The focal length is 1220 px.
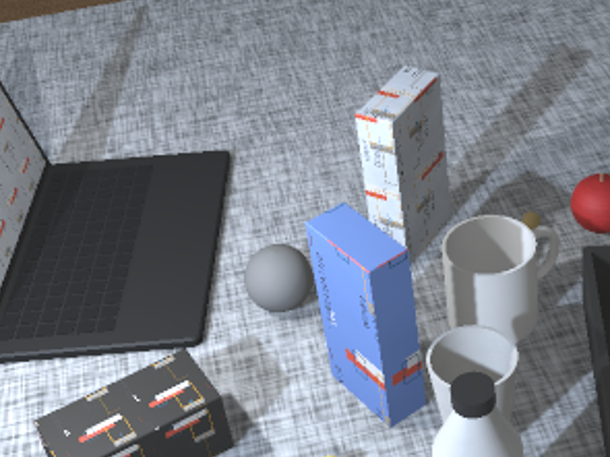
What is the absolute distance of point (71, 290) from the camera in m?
1.226

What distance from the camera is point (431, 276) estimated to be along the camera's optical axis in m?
1.186

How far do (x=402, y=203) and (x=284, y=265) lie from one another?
0.125m

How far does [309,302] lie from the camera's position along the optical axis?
1.181m

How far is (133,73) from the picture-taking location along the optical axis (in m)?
1.564

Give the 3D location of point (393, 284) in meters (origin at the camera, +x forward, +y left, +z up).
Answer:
(0.956, -0.070, -0.044)

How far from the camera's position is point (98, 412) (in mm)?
1021

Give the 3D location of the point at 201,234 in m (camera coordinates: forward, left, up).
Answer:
(1.268, 0.104, -0.006)

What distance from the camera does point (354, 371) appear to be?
3.445 feet

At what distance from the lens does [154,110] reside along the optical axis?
4.884ft

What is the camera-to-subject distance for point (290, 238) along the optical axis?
1.261 m

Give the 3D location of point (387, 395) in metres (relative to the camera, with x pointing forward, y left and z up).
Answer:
(1.018, -0.069, -0.140)

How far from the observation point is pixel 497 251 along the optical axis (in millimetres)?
1130
